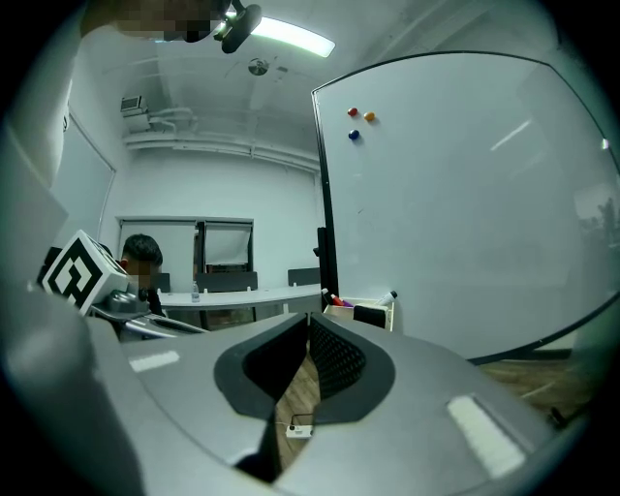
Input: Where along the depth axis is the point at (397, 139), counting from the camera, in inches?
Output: 10
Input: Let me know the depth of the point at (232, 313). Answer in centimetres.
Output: 206
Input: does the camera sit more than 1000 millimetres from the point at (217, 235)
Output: Yes
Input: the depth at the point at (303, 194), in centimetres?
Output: 252
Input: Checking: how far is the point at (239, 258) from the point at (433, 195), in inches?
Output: 95
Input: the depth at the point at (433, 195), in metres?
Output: 0.23
